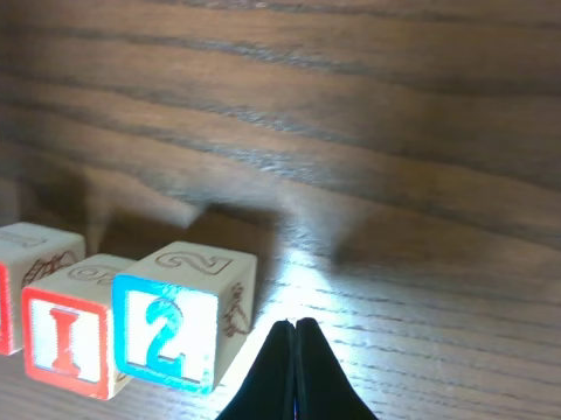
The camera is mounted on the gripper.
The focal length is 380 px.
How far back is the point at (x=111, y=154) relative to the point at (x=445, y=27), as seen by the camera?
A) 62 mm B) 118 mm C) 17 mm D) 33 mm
D

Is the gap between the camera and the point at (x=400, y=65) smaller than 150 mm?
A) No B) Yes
B

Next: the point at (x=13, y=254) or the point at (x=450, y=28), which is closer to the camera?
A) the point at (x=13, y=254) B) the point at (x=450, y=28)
B

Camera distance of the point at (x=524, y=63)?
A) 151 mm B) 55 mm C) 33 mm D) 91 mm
D

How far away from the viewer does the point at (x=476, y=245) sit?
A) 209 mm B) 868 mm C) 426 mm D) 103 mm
D

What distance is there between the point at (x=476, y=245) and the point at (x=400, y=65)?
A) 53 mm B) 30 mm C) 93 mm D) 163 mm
A

